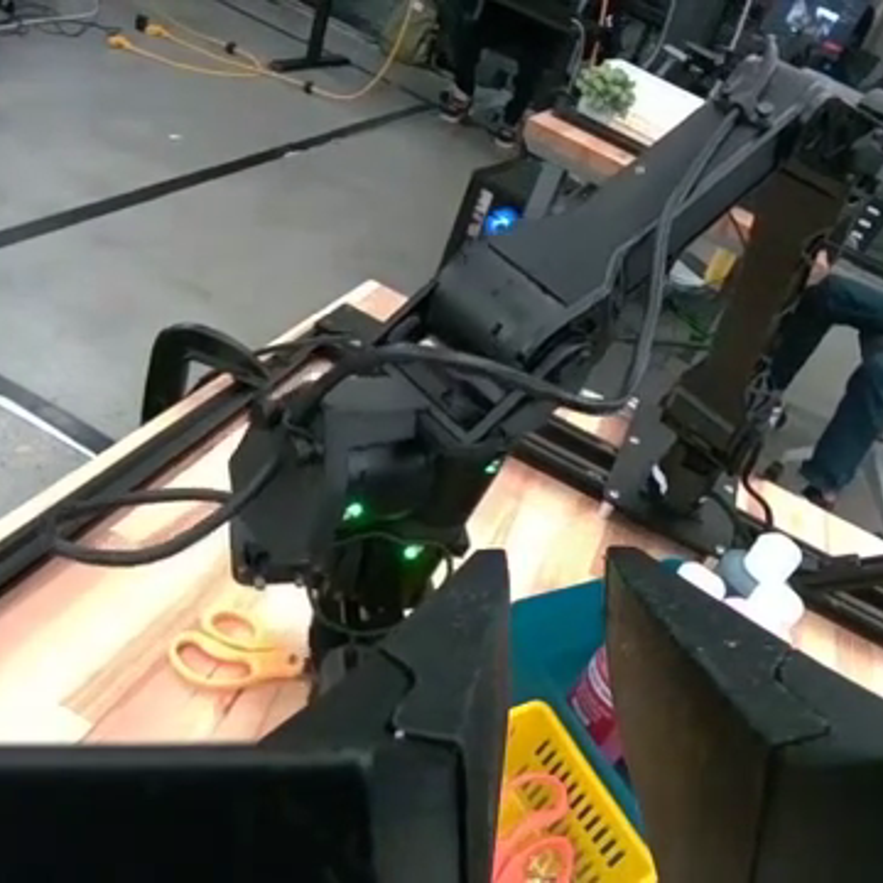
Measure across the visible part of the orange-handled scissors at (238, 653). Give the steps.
Real size ≈ 4.8 cm
Edges: (215, 688), (258, 625)
Size in the image = √((258 − 215)² + (688 − 625)²) = 76 px
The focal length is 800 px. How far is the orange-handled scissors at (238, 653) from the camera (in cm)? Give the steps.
Depth = focal length × real size / size in the image = 800 × 4.8 / 76 = 50.5 cm
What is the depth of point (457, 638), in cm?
7.6
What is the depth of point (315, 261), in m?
2.85
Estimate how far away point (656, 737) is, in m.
0.08
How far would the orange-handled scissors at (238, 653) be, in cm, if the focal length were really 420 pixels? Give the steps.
Depth = focal length × real size / size in the image = 420 × 4.8 / 76 = 26.5 cm
